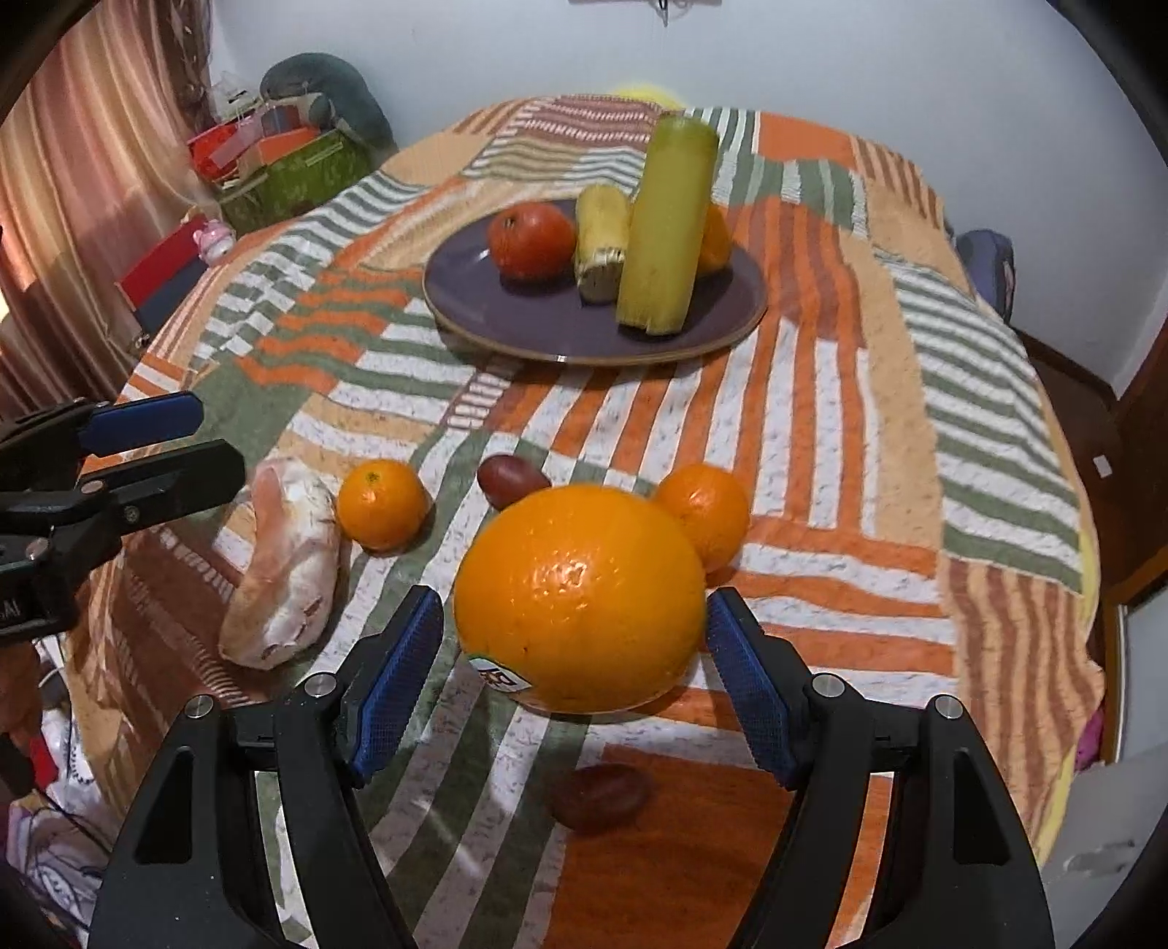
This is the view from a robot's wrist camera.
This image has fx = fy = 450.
**Question:** Between the smaller orange located at (383, 502) and the plate located at (545, 321), which is further from where the shot was taken?
A) the smaller orange B) the plate
**Answer:** B

**Question:** For a two-finger grasp, how wide is the large orange located at (582, 588)?
A) 40 millimeters B) 63 millimeters
**Answer:** B

**Question:** So how far away from us is the large orange located at (582, 588) in this picture?
A) 142 millimeters B) 96 millimeters
**Answer:** B

**Question:** Depth estimate for the larger fruit located at (671, 202), please.
A) 172 millimeters B) 357 millimeters C) 248 millimeters D) 119 millimeters
**Answer:** A

